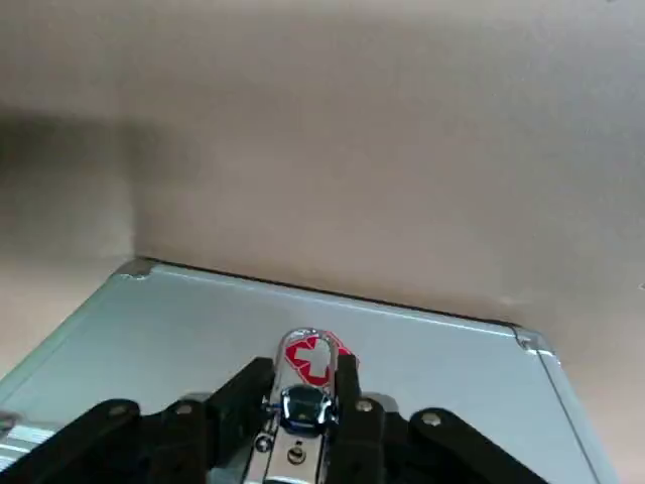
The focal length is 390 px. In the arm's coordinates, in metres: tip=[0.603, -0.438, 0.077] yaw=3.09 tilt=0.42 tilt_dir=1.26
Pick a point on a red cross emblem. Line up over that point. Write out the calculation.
Red cross emblem: at (309, 358)
Going straight down, the gripper lands at: (303, 374)
Offset right in the image ≈ 0.000 m
Offset up in the image ≈ -0.007 m, ignoring height (the point only appears above the landing spot because of the viewpoint)
Image right, in the arm's axes = (cos(yaw), sin(yaw)) = (cos(3.09), sin(3.09)) = (-0.999, 0.052)
Image up, in the arm's axes = (-sin(yaw), cos(yaw)) = (-0.052, -0.999)
Move = offset right × image right + offset up × image up = 0.000 × (-0.999, 0.052) + (-0.007) × (-0.052, -0.999) = (0.000, 0.007) m
Goal = tip + move = (0.603, -0.438) + (0.000, 0.007) = (0.603, -0.431) m
Distance to move = √(0.000² + 0.007²) = 0.007 m
Already lined up (within 0.02 m)? 0.007 < 0.02, so yes
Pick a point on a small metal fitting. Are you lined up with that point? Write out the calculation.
Small metal fitting: at (303, 388)
Going straight down, the gripper lands at: (303, 374)
Offset right in the image ≈ 0.003 m
Offset up in the image ≈ 0.008 m, ignoring height (the point only appears below the landing spot because of the viewpoint)
Image right, in the arm's axes = (cos(yaw), sin(yaw)) = (cos(3.09), sin(3.09)) = (-0.999, 0.052)
Image up, in the arm's axes = (-sin(yaw), cos(yaw)) = (-0.052, -0.999)
Move = offset right × image right + offset up × image up = 0.003 × (-0.999, 0.052) + 0.008 × (-0.052, -0.999) = (-0.003, -0.008) m
Goal = tip + move = (0.603, -0.438) + (-0.003, -0.008) = (0.600, -0.446) m
Distance to move = √((-0.003)² + (-0.008)²) = 0.009 m
Lined up (within 0.02 m)? 0.009 < 0.02, so yes
